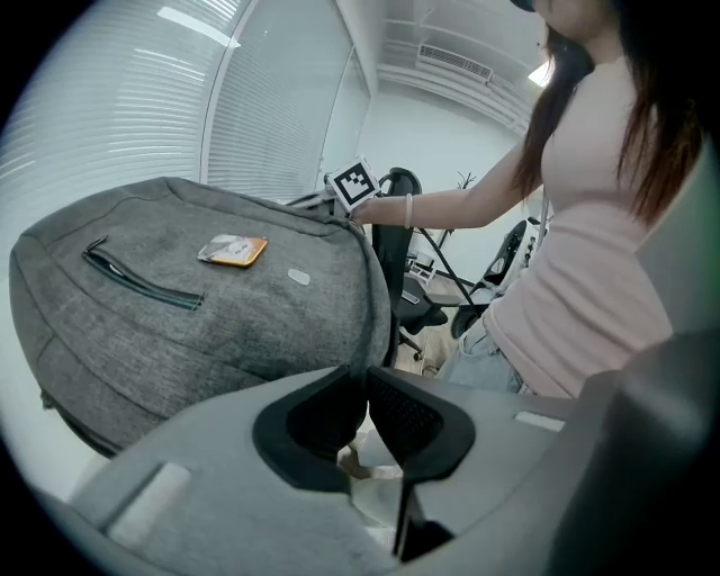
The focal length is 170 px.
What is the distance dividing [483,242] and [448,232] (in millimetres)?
658

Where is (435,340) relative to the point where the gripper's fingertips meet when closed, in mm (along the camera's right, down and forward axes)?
(758, 506, 1449)

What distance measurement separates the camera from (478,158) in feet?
6.162

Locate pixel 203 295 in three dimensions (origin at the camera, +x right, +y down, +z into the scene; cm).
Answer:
(-11.3, 0.8, 9.7)

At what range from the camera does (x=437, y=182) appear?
219.7cm

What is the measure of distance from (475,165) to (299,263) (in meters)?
3.097

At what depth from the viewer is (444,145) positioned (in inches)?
75.67

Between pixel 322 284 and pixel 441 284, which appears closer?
pixel 322 284

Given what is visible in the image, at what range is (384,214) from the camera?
0.997 ft

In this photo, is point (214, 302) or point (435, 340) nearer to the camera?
point (214, 302)

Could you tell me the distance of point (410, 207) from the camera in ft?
0.958

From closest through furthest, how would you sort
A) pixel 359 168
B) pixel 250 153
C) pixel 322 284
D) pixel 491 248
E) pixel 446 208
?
pixel 322 284, pixel 359 168, pixel 446 208, pixel 250 153, pixel 491 248

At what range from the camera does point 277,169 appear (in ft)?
2.877

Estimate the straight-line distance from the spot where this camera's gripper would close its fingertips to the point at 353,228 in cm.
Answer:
19.0

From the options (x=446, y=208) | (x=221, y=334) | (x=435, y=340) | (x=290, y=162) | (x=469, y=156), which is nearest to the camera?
(x=221, y=334)

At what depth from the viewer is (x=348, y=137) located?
1.654 metres

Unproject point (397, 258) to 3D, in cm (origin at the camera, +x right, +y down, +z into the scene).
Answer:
(17.9, -12.1, 76.6)

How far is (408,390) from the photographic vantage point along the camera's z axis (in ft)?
0.231

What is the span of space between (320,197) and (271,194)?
2.962ft

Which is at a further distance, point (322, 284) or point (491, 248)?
point (491, 248)

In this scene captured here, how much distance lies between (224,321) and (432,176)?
2.901 meters

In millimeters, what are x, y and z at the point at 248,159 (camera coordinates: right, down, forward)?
(-549, -621, 637)

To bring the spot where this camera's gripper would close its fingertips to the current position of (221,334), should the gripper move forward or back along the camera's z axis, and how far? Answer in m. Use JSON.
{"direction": "back", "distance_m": 0.029}

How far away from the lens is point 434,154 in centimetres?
201.6

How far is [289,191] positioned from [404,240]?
3.130 ft

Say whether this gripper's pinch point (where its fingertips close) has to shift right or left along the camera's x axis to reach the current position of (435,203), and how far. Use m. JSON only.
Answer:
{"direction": "right", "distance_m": 0.135}

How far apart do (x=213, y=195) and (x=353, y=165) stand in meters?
0.240
